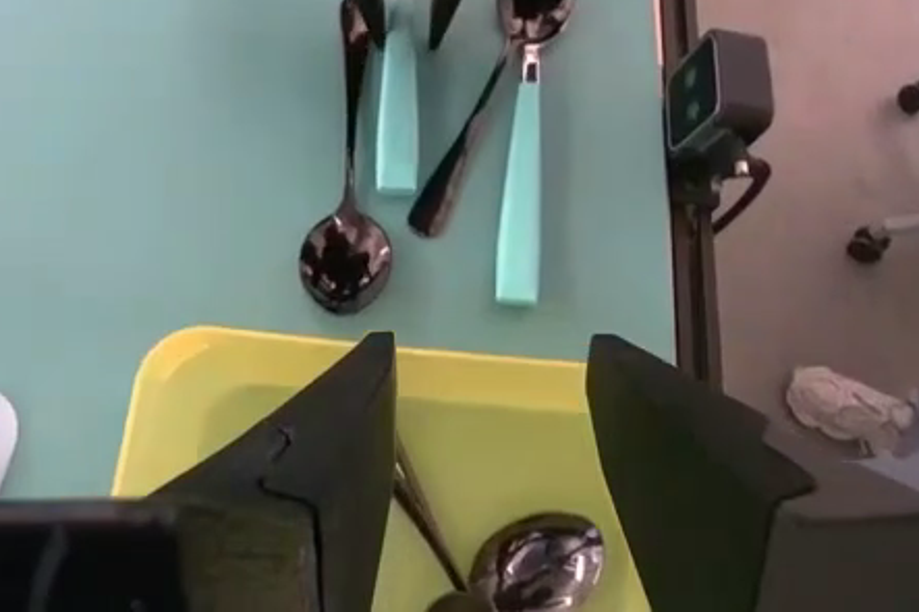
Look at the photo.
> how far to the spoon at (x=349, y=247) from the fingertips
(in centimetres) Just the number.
18.9
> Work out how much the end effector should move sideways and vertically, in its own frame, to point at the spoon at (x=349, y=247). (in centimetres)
left 4.8 / down 4.5
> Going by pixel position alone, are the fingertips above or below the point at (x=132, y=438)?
Above
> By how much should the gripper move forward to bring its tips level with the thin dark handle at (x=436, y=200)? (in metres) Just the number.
0.200
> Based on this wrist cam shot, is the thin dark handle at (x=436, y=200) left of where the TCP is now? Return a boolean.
True
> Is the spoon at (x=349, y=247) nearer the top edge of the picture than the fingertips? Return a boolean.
True
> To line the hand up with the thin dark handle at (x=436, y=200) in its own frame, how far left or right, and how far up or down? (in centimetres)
left 1.0 / down 3.1
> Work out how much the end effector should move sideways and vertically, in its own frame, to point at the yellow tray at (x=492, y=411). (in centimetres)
right 1.3 / down 10.5
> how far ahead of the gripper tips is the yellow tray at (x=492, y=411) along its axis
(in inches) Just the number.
5.6
